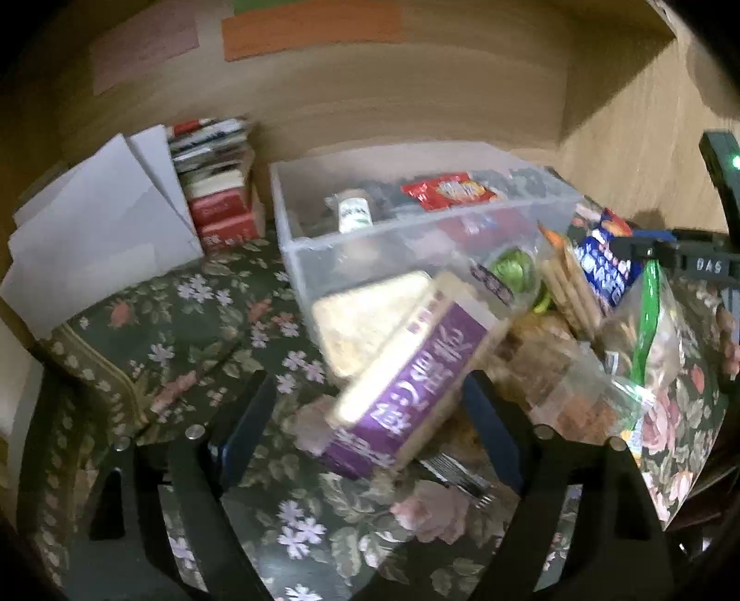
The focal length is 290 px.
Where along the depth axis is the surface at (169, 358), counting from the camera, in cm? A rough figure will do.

17 cm

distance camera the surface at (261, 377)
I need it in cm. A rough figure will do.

9 cm

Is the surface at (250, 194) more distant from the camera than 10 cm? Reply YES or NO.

YES

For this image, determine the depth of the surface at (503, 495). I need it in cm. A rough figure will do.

10 cm

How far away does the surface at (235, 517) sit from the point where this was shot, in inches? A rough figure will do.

4 in

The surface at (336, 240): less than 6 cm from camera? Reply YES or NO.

NO

